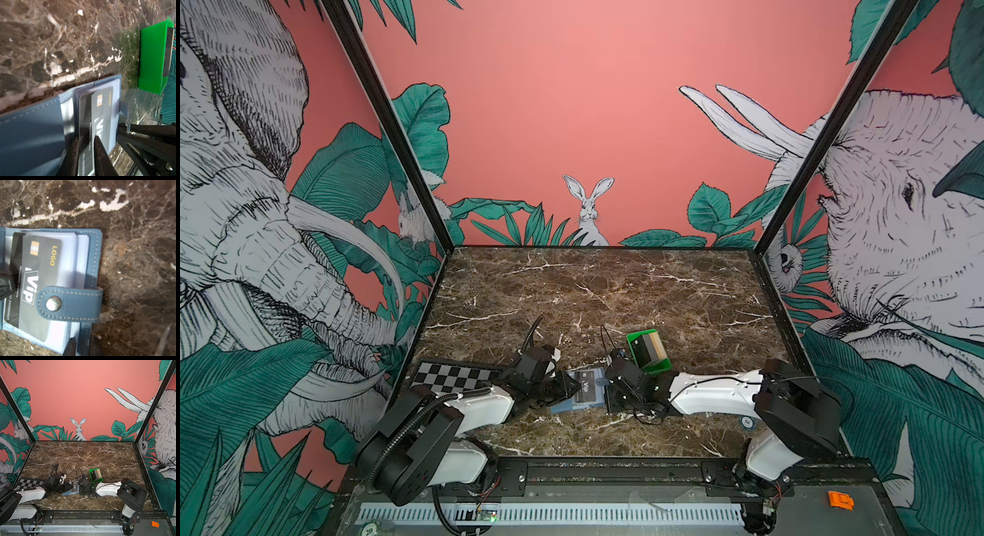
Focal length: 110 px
Before approaching the black VIP credit card seen at (42, 271), the arm must first move 1.3 inches left and 1.9 inches up.
The remaining forward travel before the fingers are even with the black VIP credit card seen at (42, 271) is 1.1 inches.
